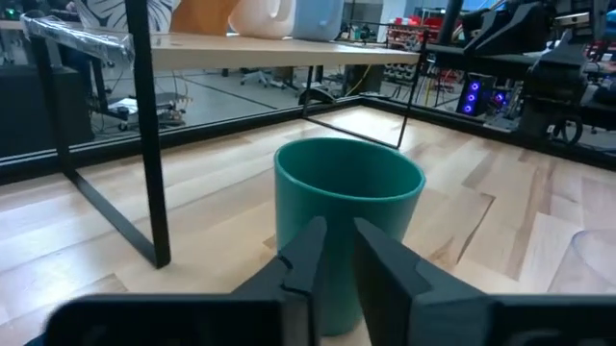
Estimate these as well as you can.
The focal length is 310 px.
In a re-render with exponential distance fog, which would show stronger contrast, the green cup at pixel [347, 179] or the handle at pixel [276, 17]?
the green cup
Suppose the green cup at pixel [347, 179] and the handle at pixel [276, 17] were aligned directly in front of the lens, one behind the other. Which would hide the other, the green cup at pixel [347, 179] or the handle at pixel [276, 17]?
the green cup
